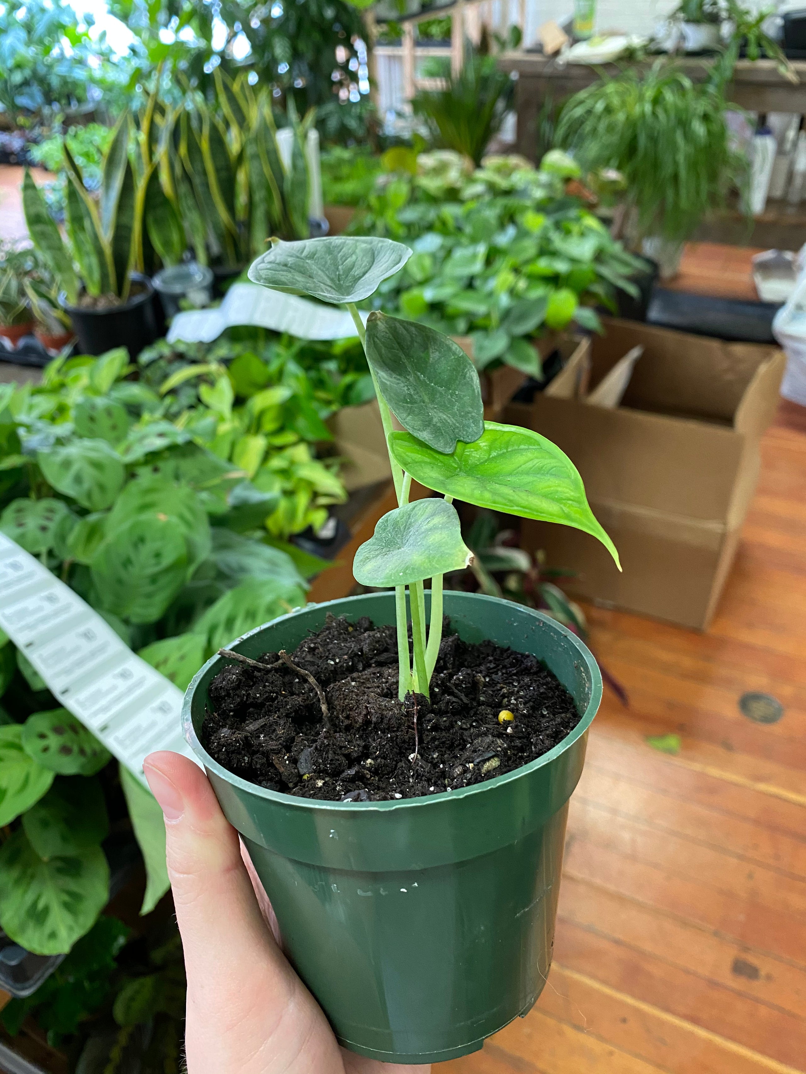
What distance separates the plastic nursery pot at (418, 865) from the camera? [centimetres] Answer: 27.7 cm
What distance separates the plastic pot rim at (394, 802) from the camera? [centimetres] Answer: 26.5 cm
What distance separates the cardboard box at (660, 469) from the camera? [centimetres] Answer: 91.0 cm
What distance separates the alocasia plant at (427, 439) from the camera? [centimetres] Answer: 27.1 cm
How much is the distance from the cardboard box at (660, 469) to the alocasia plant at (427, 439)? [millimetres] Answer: 678 mm
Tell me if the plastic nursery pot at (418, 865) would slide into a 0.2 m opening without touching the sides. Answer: Yep
